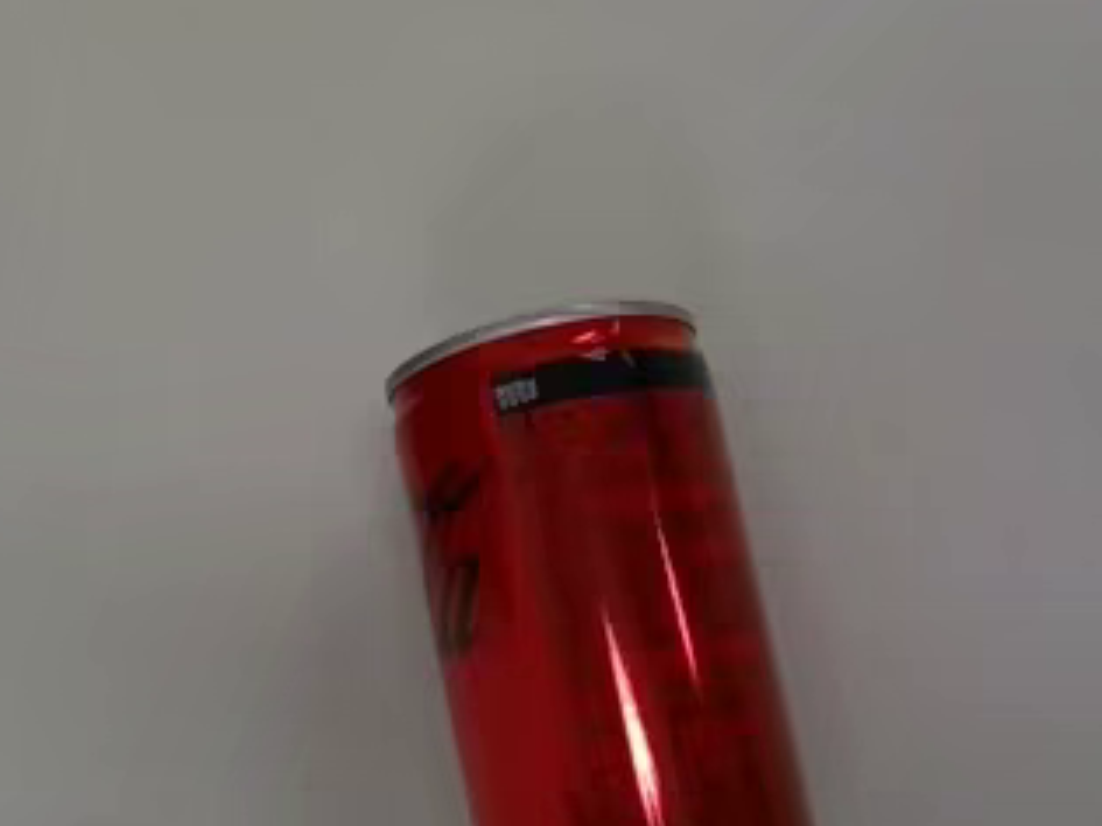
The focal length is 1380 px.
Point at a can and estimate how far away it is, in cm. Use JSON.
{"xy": [617, 656], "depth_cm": 19.8}
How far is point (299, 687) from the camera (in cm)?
26.3
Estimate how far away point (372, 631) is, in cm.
26.0
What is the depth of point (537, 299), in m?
0.255
